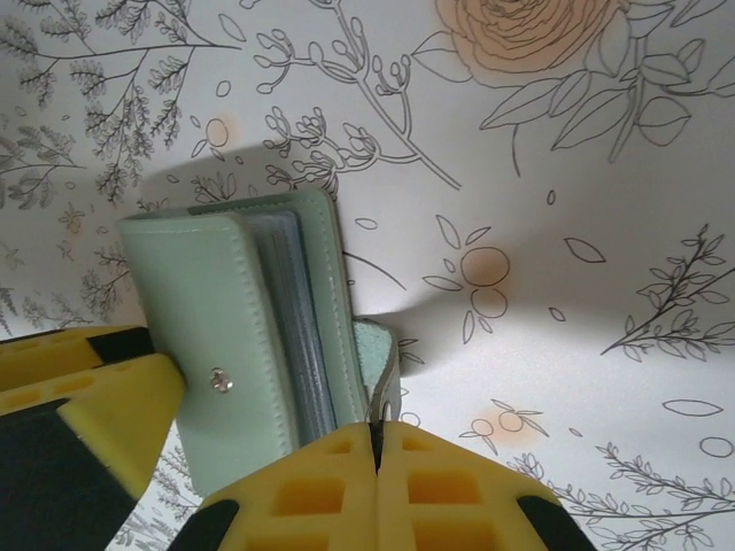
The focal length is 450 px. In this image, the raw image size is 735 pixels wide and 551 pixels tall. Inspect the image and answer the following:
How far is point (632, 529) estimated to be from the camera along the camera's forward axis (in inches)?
4.79

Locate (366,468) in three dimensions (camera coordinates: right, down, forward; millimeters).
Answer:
(-1, 31, 71)

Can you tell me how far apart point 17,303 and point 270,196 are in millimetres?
185

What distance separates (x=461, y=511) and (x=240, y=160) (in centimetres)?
12.0

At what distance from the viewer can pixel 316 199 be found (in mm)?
132

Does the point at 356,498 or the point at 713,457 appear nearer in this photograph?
the point at 356,498

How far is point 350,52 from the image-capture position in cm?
11.7

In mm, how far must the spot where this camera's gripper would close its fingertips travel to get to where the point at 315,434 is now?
55

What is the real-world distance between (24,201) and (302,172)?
15.5 cm

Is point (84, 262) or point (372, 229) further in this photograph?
point (84, 262)

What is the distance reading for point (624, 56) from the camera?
0.301 feet

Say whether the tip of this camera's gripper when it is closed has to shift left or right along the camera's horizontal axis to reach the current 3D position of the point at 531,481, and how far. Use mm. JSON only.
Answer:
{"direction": "right", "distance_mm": 23}

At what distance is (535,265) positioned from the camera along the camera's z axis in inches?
4.42

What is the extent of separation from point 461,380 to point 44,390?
0.117 meters

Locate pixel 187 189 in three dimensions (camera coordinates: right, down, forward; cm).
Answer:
(-6.4, -3.0, 15.7)

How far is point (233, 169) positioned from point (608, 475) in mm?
142

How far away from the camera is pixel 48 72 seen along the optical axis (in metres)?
0.171

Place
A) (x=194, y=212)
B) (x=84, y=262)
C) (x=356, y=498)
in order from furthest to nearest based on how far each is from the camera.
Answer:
(x=84, y=262), (x=194, y=212), (x=356, y=498)

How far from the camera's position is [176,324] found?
0.142 metres

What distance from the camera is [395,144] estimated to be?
119 millimetres

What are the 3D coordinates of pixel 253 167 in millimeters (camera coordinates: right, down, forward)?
(-37, -34, 141)

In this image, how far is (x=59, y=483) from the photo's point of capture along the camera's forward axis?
112mm

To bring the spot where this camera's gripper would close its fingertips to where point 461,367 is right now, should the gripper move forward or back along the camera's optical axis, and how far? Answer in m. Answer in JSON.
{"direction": "forward", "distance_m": 0.037}

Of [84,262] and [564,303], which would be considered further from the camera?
[84,262]

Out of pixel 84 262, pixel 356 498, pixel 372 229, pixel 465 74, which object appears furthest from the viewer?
pixel 84 262

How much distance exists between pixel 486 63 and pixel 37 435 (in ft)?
0.458

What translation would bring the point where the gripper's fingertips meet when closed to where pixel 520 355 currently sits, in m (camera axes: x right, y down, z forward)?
(0.039, -0.014, 0.028)
